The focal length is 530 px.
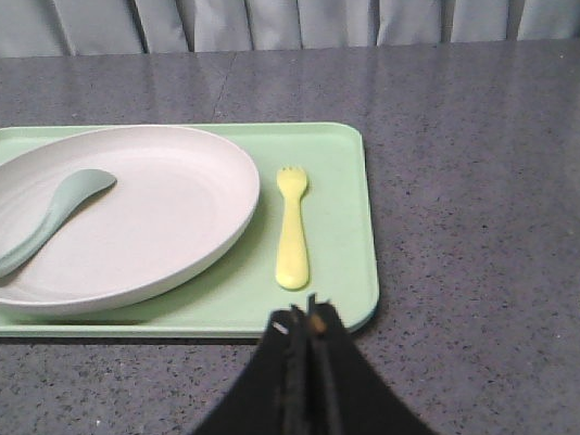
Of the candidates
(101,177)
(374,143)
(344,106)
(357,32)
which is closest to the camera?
(101,177)

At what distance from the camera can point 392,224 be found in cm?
39.9

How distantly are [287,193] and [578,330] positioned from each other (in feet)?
0.73

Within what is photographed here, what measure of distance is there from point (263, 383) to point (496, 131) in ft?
1.58

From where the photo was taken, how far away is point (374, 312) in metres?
0.33

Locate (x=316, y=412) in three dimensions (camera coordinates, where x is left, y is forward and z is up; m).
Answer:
(-0.004, 0.089, -0.032)

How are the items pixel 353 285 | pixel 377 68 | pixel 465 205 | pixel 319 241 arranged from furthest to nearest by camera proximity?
pixel 377 68 > pixel 465 205 > pixel 319 241 > pixel 353 285

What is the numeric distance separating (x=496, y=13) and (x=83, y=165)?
0.55 m

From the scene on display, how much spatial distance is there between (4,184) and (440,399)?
361mm

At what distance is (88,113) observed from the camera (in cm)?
58.5

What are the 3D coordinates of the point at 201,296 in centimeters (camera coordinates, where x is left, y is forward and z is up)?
(5.6, 34.3, -5.0)

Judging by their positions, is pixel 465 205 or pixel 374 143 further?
pixel 374 143

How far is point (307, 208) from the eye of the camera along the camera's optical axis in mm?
417

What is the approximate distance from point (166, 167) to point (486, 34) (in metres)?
0.49

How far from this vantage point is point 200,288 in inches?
13.76

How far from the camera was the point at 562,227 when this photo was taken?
386 millimetres

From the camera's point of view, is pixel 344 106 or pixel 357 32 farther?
pixel 357 32

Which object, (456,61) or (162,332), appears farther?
(456,61)

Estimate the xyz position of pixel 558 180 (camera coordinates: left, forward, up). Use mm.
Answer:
(-218, 436, 30)

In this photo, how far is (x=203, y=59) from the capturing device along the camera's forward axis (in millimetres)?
713

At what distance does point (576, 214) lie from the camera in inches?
15.67

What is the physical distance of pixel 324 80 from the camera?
24.81 inches

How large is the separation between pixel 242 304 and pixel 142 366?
6.8cm
